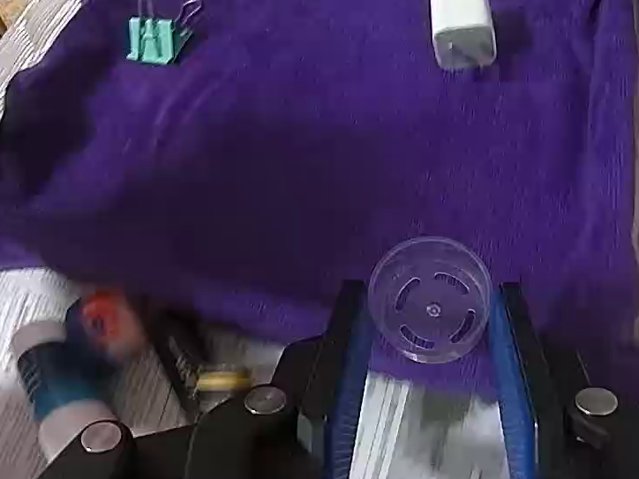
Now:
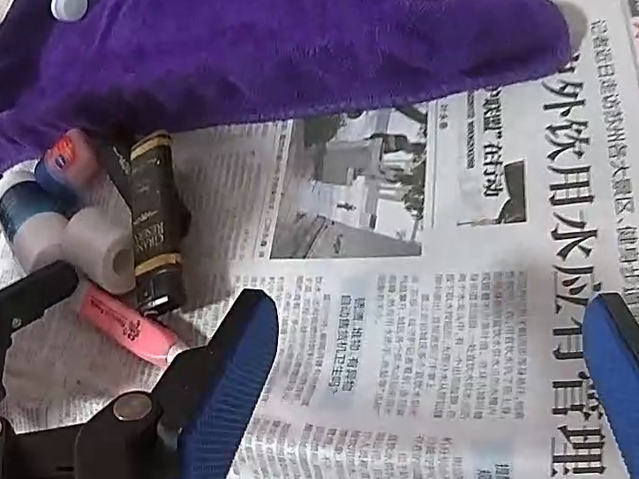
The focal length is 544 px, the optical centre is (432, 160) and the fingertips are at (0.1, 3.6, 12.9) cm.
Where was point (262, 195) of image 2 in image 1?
[362, 466]
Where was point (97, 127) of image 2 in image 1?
[150, 297]
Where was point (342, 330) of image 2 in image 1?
out of view
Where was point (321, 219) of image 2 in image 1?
out of view
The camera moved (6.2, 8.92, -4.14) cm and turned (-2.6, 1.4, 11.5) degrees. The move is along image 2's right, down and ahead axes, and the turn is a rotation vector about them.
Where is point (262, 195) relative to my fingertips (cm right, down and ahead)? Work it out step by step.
Match in image 1: (362, 466)
Lens distortion: too large to triangulate
Depth by eye ≈ 21.4 cm
Right of the camera ≈ -6.9 cm
Down from the camera ≈ 1.4 cm
Offset = (right, down, depth) − fingertips = (-6.9, 1.4, 21.4) − (0.1, 3.6, 12.9) = (-7.0, -2.2, 8.5) cm
Between the fingers? no
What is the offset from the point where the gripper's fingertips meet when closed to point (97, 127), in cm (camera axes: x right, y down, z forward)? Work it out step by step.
Match in image 1: (150, 297)
Lens distortion: too large to triangulate
Depth by eye ≈ 24.3 cm
Right of the camera ≈ -17.3 cm
Down from the camera ≈ -1.7 cm
Offset = (right, down, depth) − fingertips = (-17.3, -1.7, 24.3) − (0.1, 3.6, 12.9) = (-17.4, -5.3, 11.4) cm
Between the fingers? no
